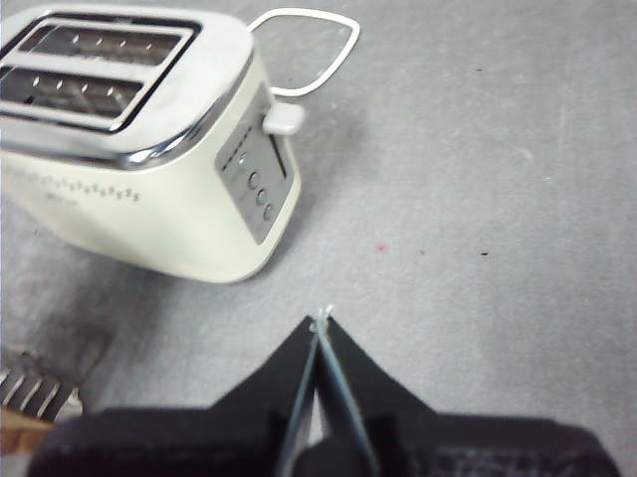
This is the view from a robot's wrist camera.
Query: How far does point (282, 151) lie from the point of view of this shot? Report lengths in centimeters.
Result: 37.5 centimeters
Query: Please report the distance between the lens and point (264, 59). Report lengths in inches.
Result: 23.0 inches
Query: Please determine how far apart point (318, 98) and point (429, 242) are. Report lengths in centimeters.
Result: 23.3 centimeters
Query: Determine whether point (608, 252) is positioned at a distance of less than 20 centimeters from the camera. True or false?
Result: False
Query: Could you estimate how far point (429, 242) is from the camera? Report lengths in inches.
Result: 15.9 inches
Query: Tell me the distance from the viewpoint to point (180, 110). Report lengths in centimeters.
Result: 27.9 centimeters
